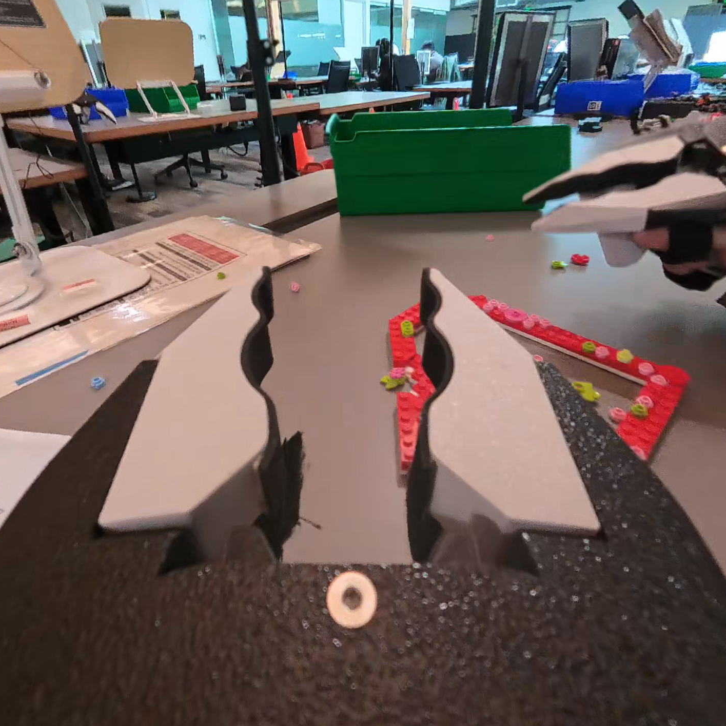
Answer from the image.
The direct distance between the green bin at pixel (449, 169) and the grey worktop at pixel (388, 246) works out to 13.9 centimetres.
From the viewpoint of this photo, point (384, 504) is 19.7 centimetres away.
Comparing the green bin at pixel (449, 169) with point (427, 87), the nearer to the camera is the green bin at pixel (449, 169).
The distance from the camera to point (601, 699) is 4.8 centimetres.
The camera's distance to the grey worktop at pixel (388, 246) comes out to 43.5 centimetres.
Relative to the camera, point (659, 110) sits at a depth of 125.8 centimetres.
